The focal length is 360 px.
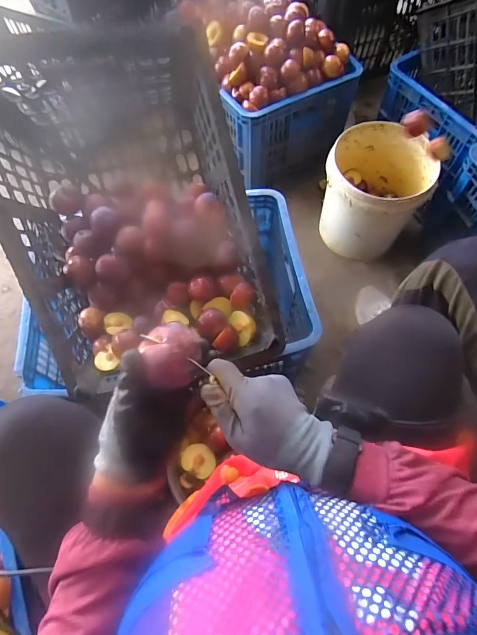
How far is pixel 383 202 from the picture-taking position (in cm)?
78.5

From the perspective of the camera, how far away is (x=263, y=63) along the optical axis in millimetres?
874

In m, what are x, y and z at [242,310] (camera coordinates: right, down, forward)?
(0.008, -0.013, 0.649)

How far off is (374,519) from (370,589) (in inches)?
2.80

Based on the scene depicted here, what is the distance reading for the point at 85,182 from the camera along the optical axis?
72.5 cm

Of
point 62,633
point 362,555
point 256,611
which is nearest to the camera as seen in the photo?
point 256,611

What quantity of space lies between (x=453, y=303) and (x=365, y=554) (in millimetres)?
398

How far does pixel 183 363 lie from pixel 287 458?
0.130 meters

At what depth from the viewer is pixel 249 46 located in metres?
0.870

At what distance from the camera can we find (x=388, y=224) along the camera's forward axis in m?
0.861

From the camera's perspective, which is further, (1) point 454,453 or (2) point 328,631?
(1) point 454,453

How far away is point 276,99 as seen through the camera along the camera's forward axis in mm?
887

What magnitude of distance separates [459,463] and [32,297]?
23.15 inches

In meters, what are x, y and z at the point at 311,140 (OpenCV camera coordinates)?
(0.207, -0.507, 1.017)

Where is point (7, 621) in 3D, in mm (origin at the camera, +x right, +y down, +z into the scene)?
(-289, 381, 445)

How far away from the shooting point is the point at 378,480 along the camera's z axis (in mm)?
315

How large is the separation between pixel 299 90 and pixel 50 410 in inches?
37.47

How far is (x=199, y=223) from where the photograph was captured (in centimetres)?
66.3

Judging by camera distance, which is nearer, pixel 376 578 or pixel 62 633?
pixel 376 578

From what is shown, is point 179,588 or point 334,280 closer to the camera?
point 179,588

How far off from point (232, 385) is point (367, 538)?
0.159 meters

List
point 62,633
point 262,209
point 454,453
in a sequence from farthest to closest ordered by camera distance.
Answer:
point 262,209, point 454,453, point 62,633

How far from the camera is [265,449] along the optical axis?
329 millimetres
